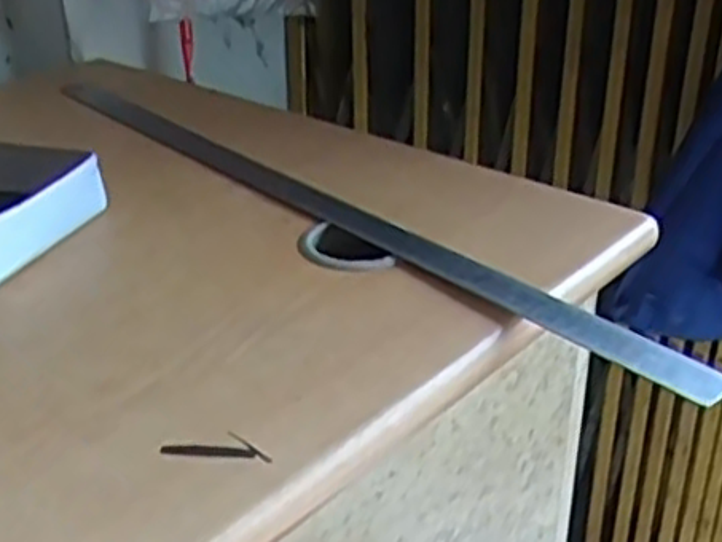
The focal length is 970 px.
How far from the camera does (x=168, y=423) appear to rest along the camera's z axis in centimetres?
42.4

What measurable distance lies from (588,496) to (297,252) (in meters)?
0.722

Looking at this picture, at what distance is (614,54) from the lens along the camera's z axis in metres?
0.986

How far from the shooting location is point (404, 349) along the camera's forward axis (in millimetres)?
476

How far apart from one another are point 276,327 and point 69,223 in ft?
0.555

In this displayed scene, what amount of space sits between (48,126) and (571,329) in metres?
0.465

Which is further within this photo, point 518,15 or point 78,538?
point 518,15

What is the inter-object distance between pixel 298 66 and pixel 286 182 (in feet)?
1.850

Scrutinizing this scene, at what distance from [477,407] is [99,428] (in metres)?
0.215

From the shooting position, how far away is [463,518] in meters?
0.574

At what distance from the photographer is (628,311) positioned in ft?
2.925

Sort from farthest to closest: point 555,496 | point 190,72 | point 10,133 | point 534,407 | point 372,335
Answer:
1. point 190,72
2. point 10,133
3. point 555,496
4. point 534,407
5. point 372,335

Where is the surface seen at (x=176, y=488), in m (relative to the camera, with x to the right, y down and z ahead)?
(-0.074, 0.087, 0.390)

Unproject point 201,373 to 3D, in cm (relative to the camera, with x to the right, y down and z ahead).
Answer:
(-7.5, 4.9, 46.0)

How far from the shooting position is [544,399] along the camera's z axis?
1.981 ft

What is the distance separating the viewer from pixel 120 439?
1.372 feet

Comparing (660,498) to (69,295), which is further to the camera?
(660,498)

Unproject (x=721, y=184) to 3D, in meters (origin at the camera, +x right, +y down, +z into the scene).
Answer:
(0.302, -0.073, 0.813)

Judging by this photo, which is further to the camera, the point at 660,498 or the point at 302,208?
the point at 660,498

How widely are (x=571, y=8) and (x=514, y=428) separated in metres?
0.559

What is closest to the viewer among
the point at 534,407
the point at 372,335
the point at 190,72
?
the point at 372,335

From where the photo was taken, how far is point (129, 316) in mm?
509

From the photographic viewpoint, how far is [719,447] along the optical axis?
1.011 metres
